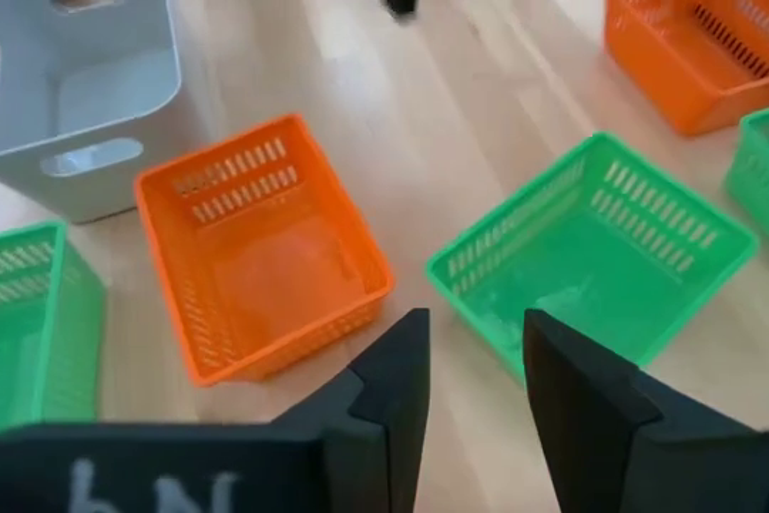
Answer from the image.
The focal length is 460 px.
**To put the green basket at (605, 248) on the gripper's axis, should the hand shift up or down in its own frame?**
down

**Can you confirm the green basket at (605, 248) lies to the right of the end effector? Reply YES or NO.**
YES

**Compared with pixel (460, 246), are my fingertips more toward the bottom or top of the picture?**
bottom

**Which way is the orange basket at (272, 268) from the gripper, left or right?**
left

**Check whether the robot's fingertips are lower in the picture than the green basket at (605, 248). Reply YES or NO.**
YES

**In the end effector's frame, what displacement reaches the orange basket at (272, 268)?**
11.8 cm left, 6.2 cm down and 19.3 cm forward

